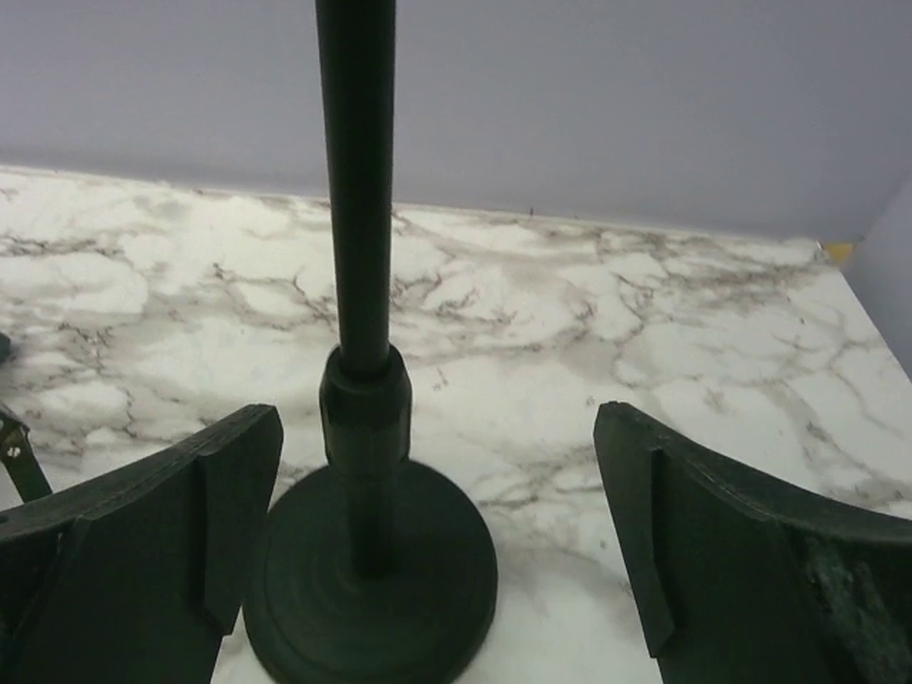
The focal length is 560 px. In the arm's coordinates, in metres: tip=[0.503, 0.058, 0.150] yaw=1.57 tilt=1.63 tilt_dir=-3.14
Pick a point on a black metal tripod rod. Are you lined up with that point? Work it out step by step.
Black metal tripod rod: pixel (356, 29)
Going straight down, the gripper lands at: (418, 581)
Gap right in the image ≈ -0.018 m
Gap up in the image ≈ -0.001 m
Image right, in the arm's axes = (cos(yaw), sin(yaw)) = (cos(1.57), sin(1.57)) = (0.001, 1.000)
Image up, in the arm's axes = (-sin(yaw), cos(yaw)) = (-1.000, 0.001)
Move = gap right * image right + gap up * image up = -0.018 * (0.001, 1.000) + (-0.001) * (-1.000, 0.001) = (0.001, -0.018) m
Goal = tip + move = (0.503, 0.058) + (0.001, -0.018) = (0.504, 0.040) m
Length of the move = sqrt(0.001^2 + (-0.018)^2) = 0.018 m
Lined up (within 0.02 m)? 0.018 < 0.02, so yes
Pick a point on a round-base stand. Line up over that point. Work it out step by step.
Round-base stand: pixel (324, 626)
Going straight down, the gripper lands at: (418, 581)
Gap right in the image ≈ -0.036 m
Gap up in the image ≈ -0.018 m
Image right, in the arm's axes = (cos(yaw), sin(yaw)) = (cos(1.57), sin(1.57)) = (0.001, 1.000)
Image up, in the arm's axes = (-sin(yaw), cos(yaw)) = (-1.000, 0.001)
Move = gap right * image right + gap up * image up = -0.036 * (0.001, 1.000) + (-0.018) * (-1.000, 0.001) = (0.018, -0.036) m
Goal = tip + move = (0.503, 0.058) + (0.018, -0.036) = (0.521, 0.022) m
Length of the move = sqrt(0.018^2 + (-0.036)^2) = 0.040 m
Lined up to begin with (within 0.02 m)? 0.040 >= 0.02, so no
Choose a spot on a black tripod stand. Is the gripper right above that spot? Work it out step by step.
Black tripod stand: pixel (375, 584)
Going straight down, the gripper lands at: (418, 581)
Gap right in the image ≈ -0.018 m
Gap up in the image ≈ -0.002 m
Image right, in the arm's axes = (cos(yaw), sin(yaw)) = (cos(1.57), sin(1.57)) = (0.001, 1.000)
Image up, in the arm's axes = (-sin(yaw), cos(yaw)) = (-1.000, 0.001)
Move = gap right * image right + gap up * image up = -0.018 * (0.001, 1.000) + (-0.002) * (-1.000, 0.001) = (0.002, -0.018) m
Goal = tip + move = (0.503, 0.058) + (0.002, -0.018) = (0.505, 0.040) m
Length of the move = sqrt(0.002^2 + (-0.018)^2) = 0.018 m
Lined up (within 0.02 m)? 0.018 < 0.02, so yes
